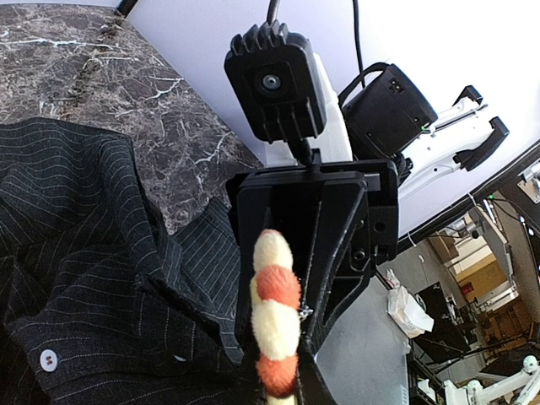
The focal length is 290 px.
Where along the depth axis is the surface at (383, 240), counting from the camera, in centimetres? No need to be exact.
17 centimeters, roughly.

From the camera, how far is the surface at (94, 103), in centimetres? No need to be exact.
Maybe 37 centimeters.

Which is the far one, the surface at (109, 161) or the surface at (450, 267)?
The surface at (450, 267) is further away.

